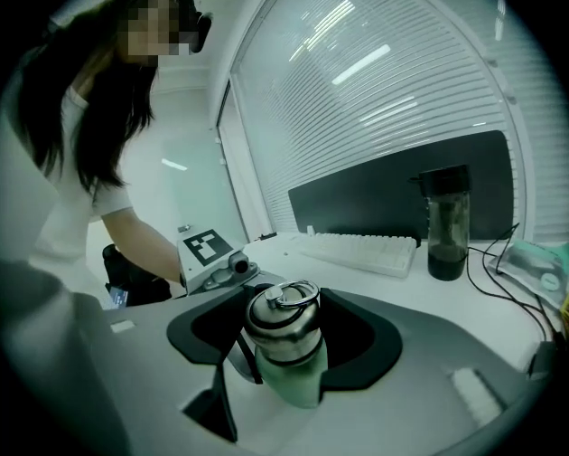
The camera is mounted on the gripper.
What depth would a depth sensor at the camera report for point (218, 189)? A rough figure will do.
6 ft
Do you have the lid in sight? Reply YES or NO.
YES
